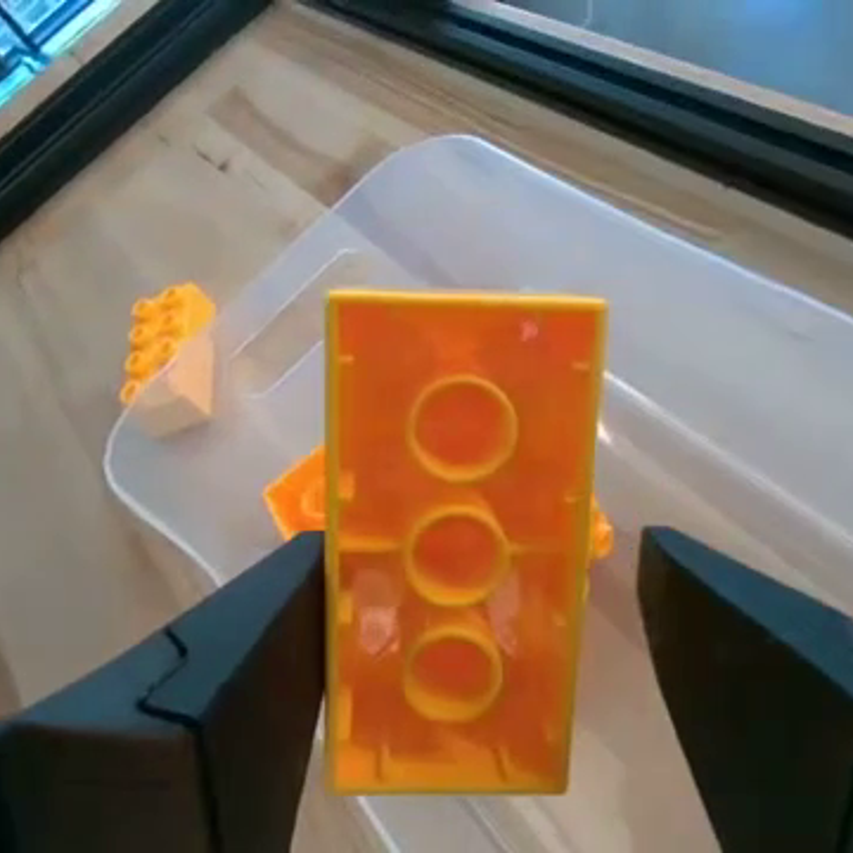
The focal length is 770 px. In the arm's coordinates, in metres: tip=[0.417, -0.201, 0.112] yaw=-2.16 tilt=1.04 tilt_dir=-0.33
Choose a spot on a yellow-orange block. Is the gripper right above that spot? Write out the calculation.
Yellow-orange block: pixel (465, 370)
Spot straight below the gripper: (489, 559)
Offset right in the picture ≈ 0.008 m, ignoring height (the point only appears left of the landing spot because of the viewpoint)
Offset up in the picture ≈ 0.009 m
Picture right, in the arm's axes = (cos(yaw), sin(yaw)) = (cos(-2.16), sin(-2.16)) = (-0.556, -0.831)
Picture up, in the arm's axes = (-sin(yaw), cos(yaw)) = (0.831, -0.556)
Move = offset right × picture right + offset up × picture up = 0.008 × (-0.556, -0.831) + 0.009 × (0.831, -0.556) = (0.003, -0.012) m
Goal = tip + move = (0.417, -0.201) + (0.003, -0.012) = (0.420, -0.213) m
Length of the move = √(0.003² + (-0.012)²) = 0.012 m
Lined up (within 0.02 m)? 0.012 < 0.02, so yes
